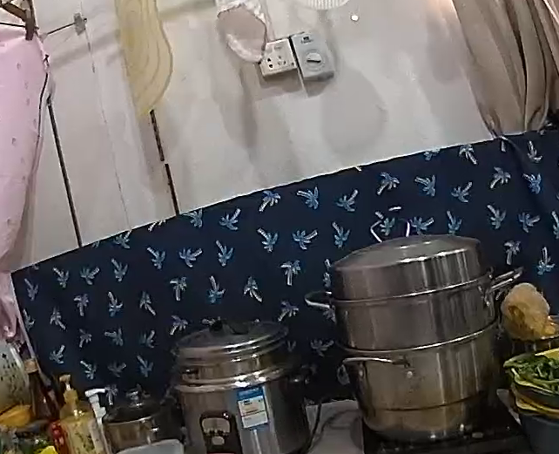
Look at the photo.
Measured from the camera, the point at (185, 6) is 4 ft away.
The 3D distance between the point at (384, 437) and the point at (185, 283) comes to 2 ft.
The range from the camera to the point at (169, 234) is 4 ft.
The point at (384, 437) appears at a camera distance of 3 ft.
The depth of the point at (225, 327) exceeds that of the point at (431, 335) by 1 ft.
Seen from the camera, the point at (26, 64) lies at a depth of 4 ft.
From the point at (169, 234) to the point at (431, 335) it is 2 ft.
